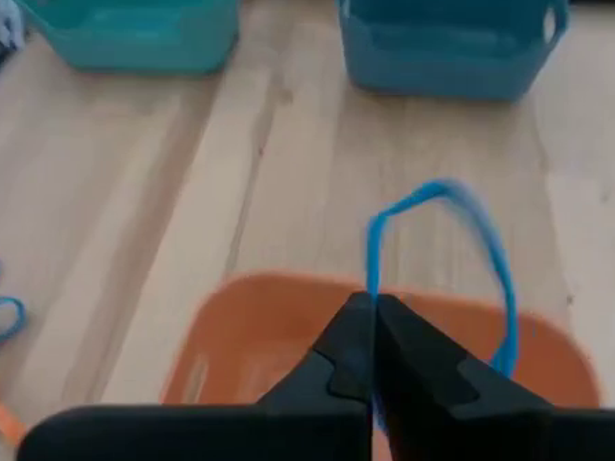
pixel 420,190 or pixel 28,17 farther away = pixel 28,17
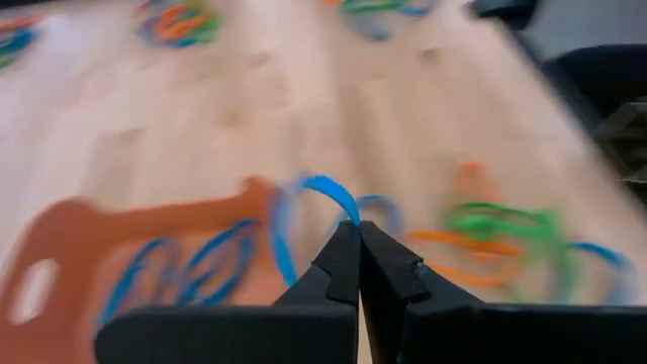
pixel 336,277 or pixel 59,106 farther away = pixel 59,106
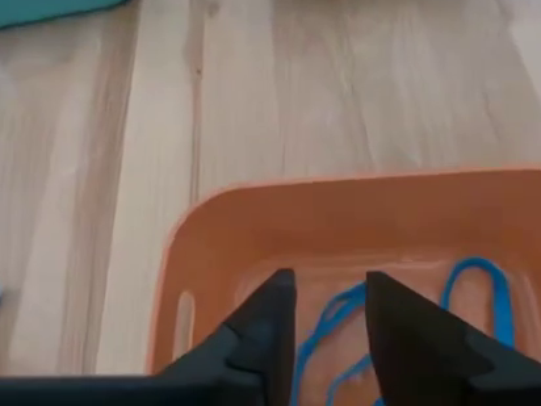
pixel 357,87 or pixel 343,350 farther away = pixel 357,87
